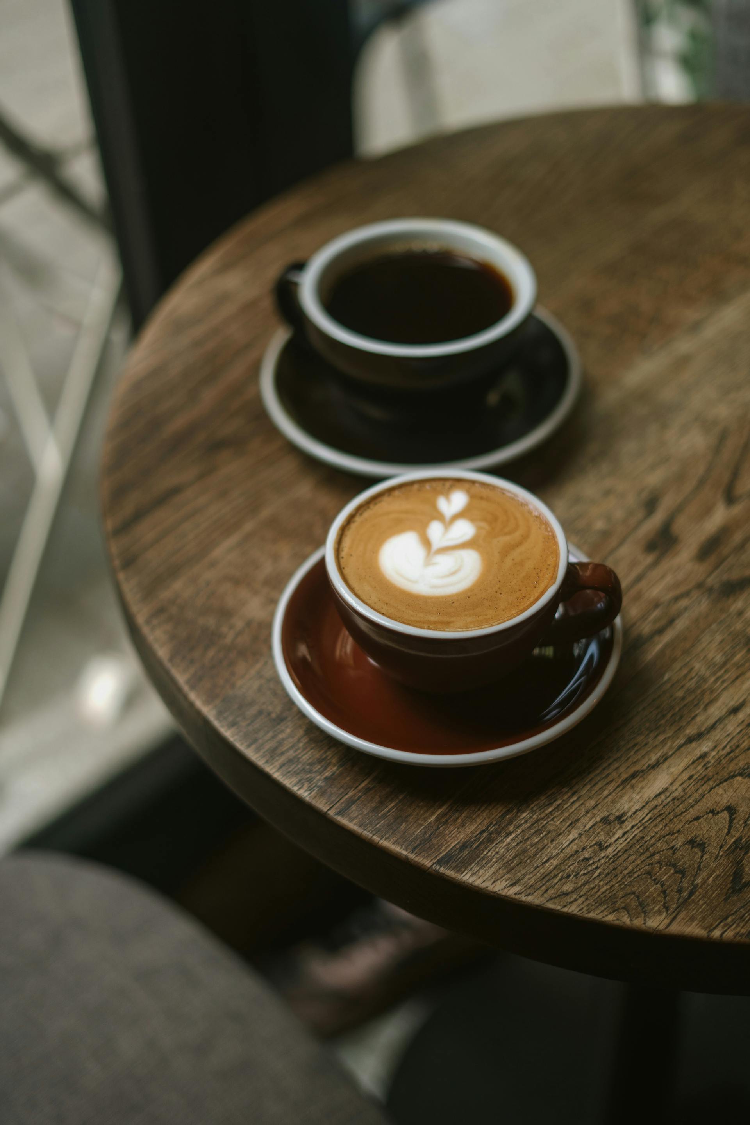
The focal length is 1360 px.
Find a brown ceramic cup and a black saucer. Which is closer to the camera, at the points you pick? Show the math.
Brown ceramic cup: at (476, 647), depth ~ 49.6 cm
Black saucer: at (436, 434), depth ~ 65.1 cm
Comparison: 49.6 < 65.1
Closer to the camera: brown ceramic cup
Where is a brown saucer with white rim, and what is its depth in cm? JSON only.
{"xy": [429, 716], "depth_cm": 52.8}
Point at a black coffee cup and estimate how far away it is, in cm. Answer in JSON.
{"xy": [387, 356], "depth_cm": 60.9}
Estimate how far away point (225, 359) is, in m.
0.714
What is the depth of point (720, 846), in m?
0.500
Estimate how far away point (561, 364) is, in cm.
68.0
